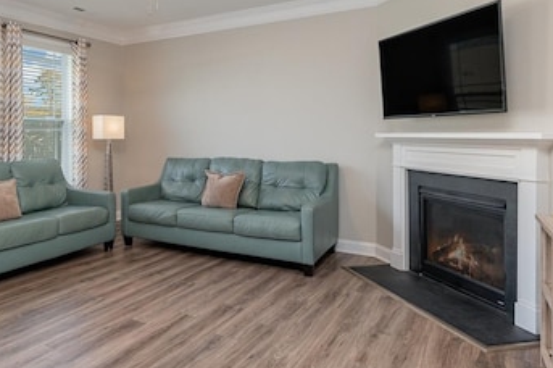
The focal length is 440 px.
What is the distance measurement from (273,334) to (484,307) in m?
1.58

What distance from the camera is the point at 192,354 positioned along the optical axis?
2632 mm

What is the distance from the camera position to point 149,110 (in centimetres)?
587

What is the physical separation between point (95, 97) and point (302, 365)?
4.43 m

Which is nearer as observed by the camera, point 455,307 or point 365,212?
point 455,307

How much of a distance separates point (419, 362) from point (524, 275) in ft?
3.34

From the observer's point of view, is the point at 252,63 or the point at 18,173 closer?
the point at 18,173

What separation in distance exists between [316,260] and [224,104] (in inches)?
89.4

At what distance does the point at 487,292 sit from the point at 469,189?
74 cm

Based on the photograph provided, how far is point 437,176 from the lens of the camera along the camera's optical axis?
3950 millimetres

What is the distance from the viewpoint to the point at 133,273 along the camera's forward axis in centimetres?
397

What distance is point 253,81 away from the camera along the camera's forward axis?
523 cm

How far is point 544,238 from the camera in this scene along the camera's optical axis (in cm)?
276

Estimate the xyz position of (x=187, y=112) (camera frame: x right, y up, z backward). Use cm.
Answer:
(-120, 96, -565)

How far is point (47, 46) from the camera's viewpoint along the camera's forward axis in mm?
4765

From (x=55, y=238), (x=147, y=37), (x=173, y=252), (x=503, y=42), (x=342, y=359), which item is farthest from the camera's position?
(x=147, y=37)

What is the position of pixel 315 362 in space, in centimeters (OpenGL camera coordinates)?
(18, -98, -267)

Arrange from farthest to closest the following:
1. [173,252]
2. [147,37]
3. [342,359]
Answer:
[147,37] → [173,252] → [342,359]

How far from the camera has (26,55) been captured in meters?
4.61

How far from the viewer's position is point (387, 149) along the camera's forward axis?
15.3 ft

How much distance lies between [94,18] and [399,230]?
4.24 metres

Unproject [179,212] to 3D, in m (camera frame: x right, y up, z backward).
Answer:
(-1.04, -0.29, -4.58)
